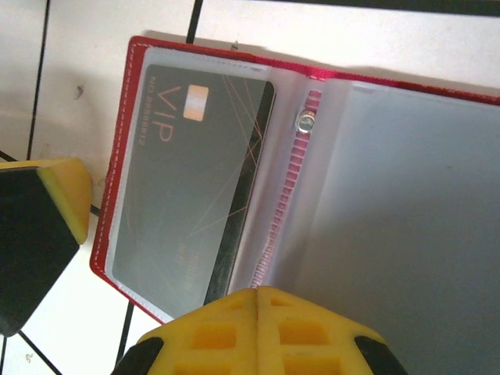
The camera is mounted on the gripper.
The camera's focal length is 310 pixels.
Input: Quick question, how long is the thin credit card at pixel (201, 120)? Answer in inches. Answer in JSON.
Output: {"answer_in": 3.5}
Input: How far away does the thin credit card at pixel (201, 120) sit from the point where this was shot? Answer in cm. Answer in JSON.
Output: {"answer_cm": 10.4}
